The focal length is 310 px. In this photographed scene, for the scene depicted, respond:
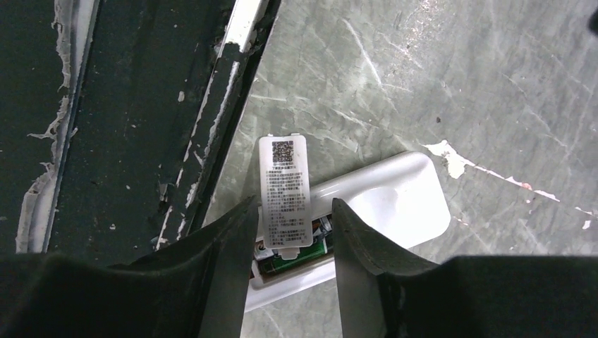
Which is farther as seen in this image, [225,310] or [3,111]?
[3,111]

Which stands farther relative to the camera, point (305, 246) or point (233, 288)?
point (305, 246)

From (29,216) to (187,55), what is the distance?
0.107 m

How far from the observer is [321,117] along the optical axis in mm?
159

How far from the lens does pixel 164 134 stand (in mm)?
147

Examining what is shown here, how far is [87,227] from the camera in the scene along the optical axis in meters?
0.155

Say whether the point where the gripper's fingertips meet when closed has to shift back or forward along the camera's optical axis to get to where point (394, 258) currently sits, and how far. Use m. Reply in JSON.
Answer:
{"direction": "back", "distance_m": 0.071}

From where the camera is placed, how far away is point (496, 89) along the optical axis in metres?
0.170

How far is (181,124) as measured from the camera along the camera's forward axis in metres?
0.147

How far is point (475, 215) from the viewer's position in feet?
0.651

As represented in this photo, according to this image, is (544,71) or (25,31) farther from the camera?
(544,71)

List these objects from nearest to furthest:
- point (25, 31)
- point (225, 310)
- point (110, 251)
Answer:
point (225, 310) < point (25, 31) < point (110, 251)

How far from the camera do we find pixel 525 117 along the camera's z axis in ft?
0.591

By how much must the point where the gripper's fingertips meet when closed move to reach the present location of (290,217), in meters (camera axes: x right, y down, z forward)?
(-0.001, 0.006, 0.003)

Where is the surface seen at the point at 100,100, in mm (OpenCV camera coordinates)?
(-92, -30, 137)

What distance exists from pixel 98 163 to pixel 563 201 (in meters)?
0.285

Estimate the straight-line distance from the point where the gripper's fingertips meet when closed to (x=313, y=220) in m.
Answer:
0.017

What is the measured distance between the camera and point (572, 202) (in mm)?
210

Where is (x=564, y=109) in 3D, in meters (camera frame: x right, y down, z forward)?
(0.157, -0.035, 0.183)

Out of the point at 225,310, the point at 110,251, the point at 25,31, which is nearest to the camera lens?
the point at 225,310

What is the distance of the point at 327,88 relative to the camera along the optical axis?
0.154m

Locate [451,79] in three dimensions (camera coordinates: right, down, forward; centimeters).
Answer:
(7.9, -4.8, 16.4)

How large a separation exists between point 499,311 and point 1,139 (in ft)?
0.598

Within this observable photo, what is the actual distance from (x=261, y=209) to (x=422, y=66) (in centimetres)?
11.1

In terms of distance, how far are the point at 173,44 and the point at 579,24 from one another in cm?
21.2

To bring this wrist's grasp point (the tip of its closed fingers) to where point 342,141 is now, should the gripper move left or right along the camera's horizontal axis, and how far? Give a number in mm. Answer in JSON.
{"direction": "right", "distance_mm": 26}

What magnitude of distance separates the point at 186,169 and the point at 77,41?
0.070 m
